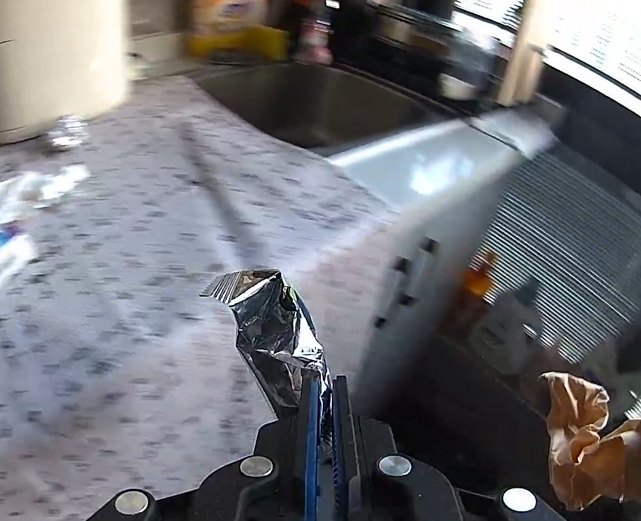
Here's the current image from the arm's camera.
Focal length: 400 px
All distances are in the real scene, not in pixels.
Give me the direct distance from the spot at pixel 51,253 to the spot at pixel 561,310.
96.4 cm.
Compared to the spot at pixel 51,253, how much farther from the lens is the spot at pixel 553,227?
52.2 cm.
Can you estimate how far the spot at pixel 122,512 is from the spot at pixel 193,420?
23.1 cm.
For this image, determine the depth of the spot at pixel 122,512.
5.9 cm.
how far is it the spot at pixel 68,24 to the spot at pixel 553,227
93.0 cm.
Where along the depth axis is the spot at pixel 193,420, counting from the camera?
27.2 cm.
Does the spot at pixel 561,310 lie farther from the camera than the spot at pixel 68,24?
Yes.
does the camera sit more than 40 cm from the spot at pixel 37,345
No.
